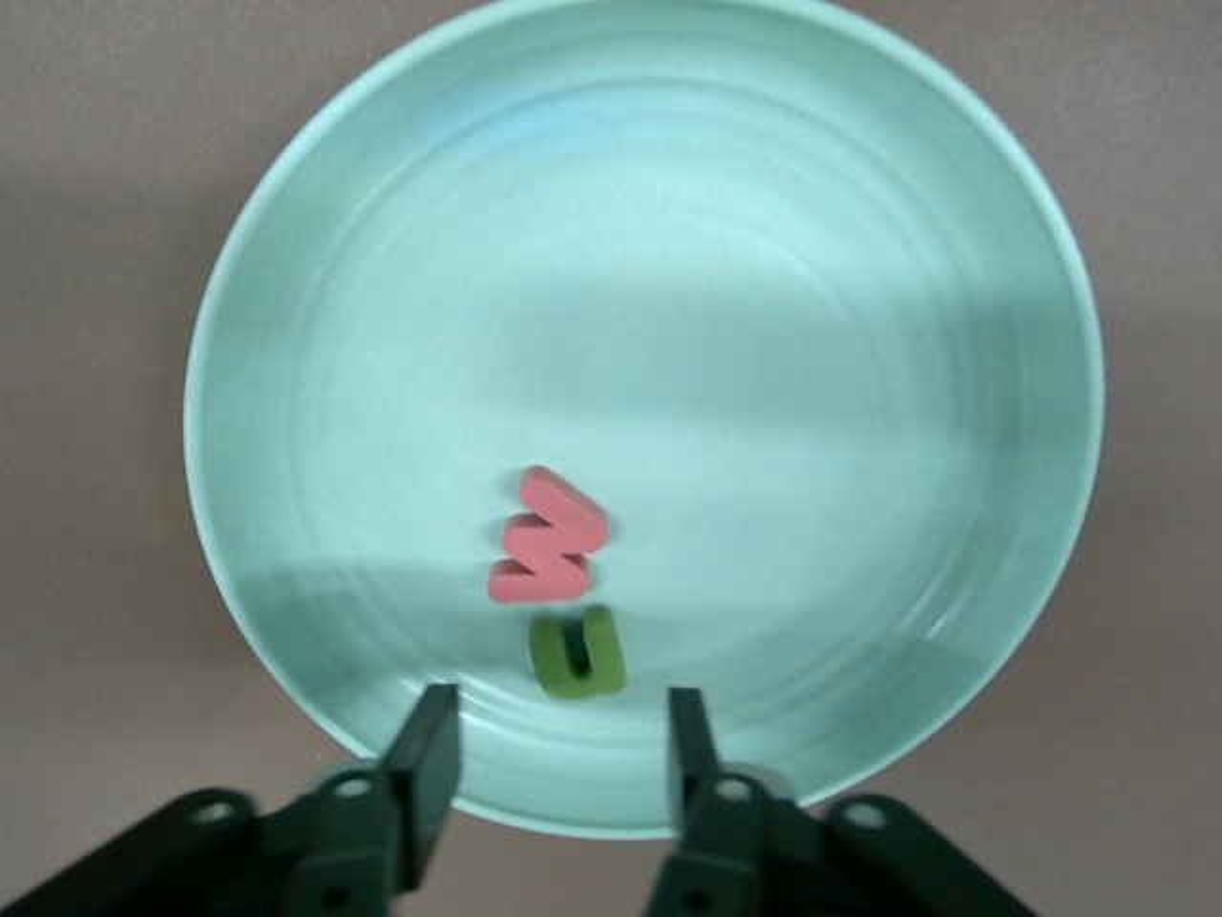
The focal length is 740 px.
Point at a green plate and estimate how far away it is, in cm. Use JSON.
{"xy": [917, 285], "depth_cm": 16.5}
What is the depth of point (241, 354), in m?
0.151
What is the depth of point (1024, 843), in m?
0.243
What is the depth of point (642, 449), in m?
0.181
